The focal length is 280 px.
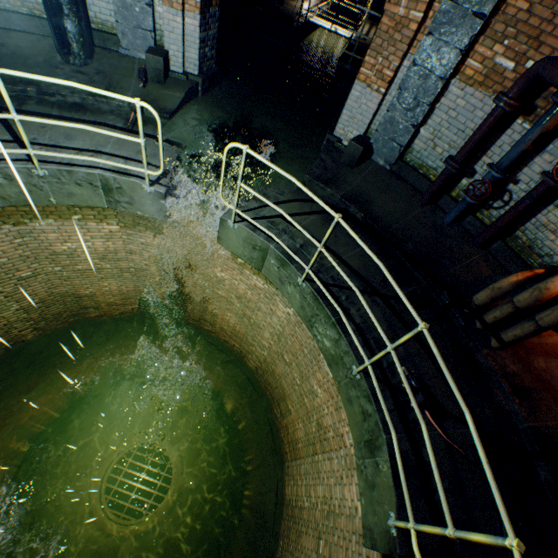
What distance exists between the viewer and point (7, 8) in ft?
16.1

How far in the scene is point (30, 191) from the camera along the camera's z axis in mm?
4191

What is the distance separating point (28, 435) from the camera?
9.58 metres

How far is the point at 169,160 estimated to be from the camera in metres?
4.89

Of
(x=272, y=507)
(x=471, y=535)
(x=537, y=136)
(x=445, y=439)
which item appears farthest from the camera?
(x=272, y=507)

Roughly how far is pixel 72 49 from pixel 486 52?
6.99 metres

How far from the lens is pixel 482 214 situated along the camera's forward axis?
4.99 m

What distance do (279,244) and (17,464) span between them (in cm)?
1226

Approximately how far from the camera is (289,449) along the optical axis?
674cm

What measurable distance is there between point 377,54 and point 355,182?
2183 millimetres

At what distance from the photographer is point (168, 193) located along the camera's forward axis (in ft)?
15.2

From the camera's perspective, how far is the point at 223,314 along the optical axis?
7.33m

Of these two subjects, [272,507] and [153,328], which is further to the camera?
[153,328]

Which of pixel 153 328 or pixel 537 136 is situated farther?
pixel 153 328

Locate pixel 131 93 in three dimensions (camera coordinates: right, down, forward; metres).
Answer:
(-2.89, -3.63, 5.46)

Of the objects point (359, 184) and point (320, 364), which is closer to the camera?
point (320, 364)

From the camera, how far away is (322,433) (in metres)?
5.11

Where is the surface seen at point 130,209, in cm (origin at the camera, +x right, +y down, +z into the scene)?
(-253, -118, 474)

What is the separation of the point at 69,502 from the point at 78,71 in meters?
13.2

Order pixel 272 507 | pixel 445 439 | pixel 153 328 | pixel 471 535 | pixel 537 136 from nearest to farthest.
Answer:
pixel 471 535
pixel 445 439
pixel 537 136
pixel 272 507
pixel 153 328

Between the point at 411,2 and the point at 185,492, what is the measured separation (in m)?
15.4

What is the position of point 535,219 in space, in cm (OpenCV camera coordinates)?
(405, -94, 440)

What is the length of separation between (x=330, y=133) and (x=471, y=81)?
261 cm
